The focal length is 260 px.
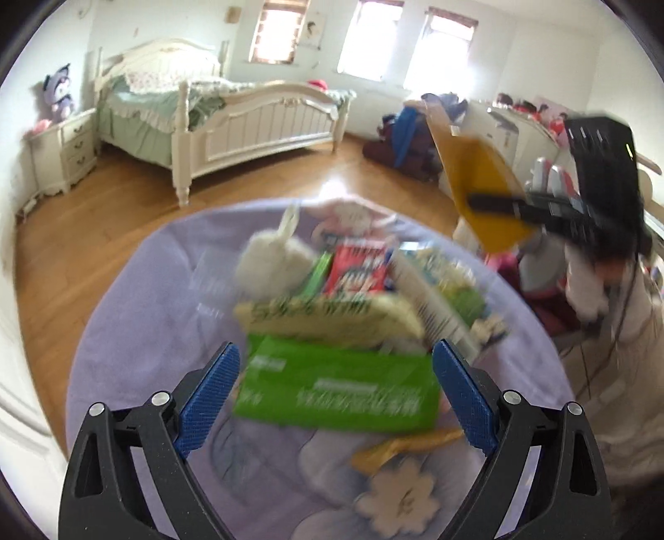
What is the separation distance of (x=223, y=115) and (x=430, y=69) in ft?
8.696

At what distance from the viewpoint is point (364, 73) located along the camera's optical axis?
2693mm

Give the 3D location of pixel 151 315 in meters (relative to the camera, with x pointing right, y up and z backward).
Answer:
(-0.156, -0.038, -0.179)

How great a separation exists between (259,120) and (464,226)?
1485 millimetres

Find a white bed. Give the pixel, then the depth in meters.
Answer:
(232, 120), 1.237 meters

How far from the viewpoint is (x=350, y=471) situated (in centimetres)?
13.6

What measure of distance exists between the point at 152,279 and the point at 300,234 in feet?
0.593

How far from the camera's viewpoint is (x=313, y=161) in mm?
2097

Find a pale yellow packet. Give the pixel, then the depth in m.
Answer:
[324,315], 0.167 m

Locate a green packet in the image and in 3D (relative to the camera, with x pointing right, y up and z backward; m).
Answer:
(336, 386), at (0.003, -0.078, -0.160)

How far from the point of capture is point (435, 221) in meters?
1.773

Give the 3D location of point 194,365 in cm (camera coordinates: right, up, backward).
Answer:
(-10.6, -7.2, -16.6)

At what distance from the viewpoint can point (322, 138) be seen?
2213mm

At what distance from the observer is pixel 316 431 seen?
0.509ft

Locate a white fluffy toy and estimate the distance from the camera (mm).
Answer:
(270, 261), 212 mm

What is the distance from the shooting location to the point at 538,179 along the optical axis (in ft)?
1.941

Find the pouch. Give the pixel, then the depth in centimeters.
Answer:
(477, 187), 18.0 centimeters

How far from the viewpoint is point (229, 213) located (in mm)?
290

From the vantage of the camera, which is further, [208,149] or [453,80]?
[453,80]

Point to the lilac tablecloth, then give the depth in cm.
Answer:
(137, 340), 15.8 cm

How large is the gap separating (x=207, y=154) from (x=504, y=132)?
1397 millimetres

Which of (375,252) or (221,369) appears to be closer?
(221,369)

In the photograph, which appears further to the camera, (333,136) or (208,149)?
(333,136)
